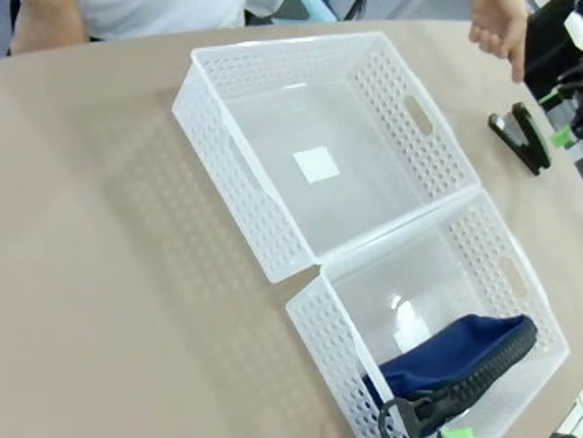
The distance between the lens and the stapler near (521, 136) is 94 centimetres.
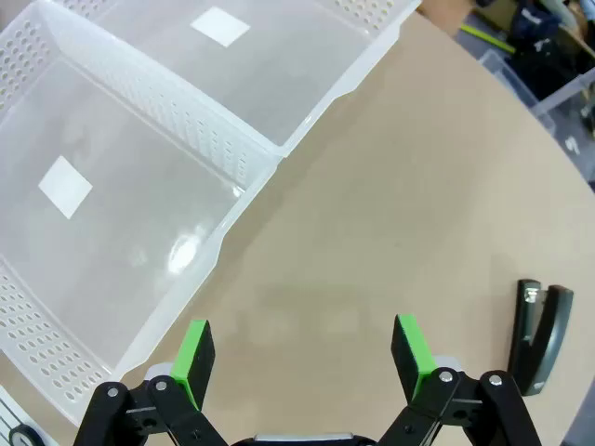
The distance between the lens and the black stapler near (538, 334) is 25 centimetres.
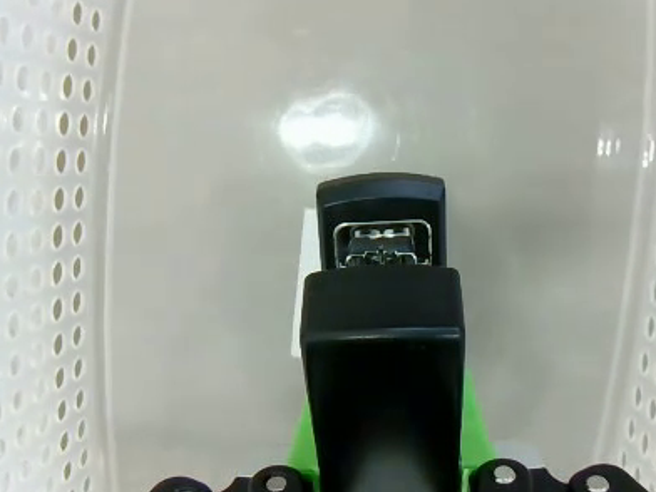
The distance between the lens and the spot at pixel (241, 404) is 21 centimetres.
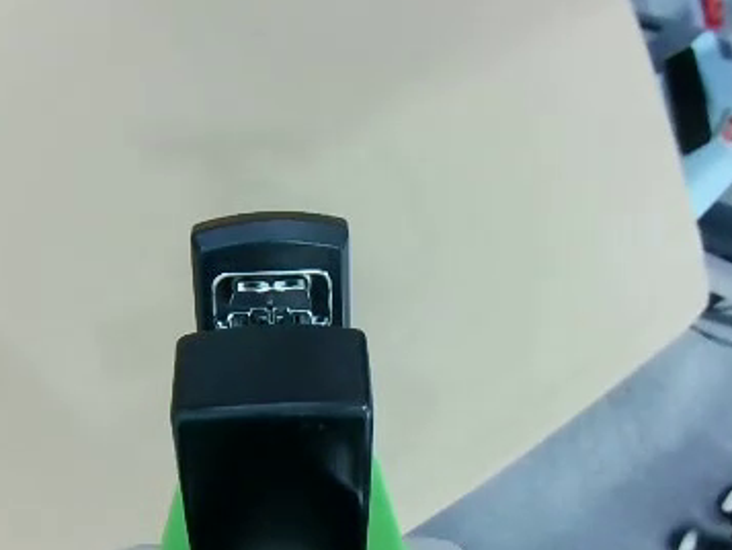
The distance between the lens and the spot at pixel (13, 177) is 33 centimetres.
